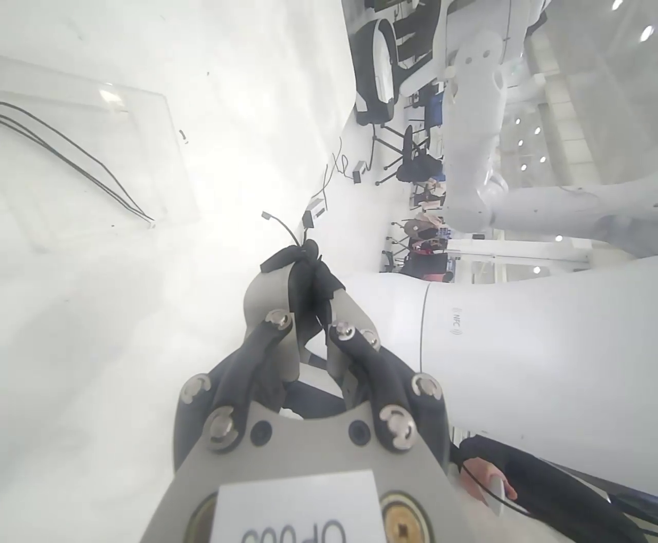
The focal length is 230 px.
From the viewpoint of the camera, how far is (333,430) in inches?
2.40

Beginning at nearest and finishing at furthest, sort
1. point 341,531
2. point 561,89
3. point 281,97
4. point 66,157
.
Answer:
point 341,531 → point 66,157 → point 281,97 → point 561,89

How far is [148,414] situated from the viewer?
218 mm

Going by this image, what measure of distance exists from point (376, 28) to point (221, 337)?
2.429m

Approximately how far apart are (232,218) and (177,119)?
0.107 metres

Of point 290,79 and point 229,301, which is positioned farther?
point 290,79

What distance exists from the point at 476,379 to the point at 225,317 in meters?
0.309

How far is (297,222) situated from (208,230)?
18.3 centimetres

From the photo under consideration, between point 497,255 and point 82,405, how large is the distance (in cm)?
472.6

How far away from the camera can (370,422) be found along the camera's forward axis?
0.063m

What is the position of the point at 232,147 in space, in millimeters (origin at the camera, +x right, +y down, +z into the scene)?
(-100, -146, 274)

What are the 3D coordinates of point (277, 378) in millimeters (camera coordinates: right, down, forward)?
(-15, 42, 89)

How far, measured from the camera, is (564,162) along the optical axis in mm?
4165

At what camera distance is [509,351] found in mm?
262

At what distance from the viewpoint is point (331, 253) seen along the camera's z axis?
6.986 feet

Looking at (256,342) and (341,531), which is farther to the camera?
(256,342)

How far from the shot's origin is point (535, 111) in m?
4.296

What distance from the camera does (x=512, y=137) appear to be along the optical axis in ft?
14.604

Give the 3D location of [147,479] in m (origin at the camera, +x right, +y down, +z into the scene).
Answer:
(-0.164, 0.203, 0.222)

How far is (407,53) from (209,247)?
2.796 meters

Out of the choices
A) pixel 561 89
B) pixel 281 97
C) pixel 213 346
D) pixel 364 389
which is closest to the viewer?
pixel 364 389

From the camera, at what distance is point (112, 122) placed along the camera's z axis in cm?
17.5

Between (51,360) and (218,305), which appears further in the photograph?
(218,305)
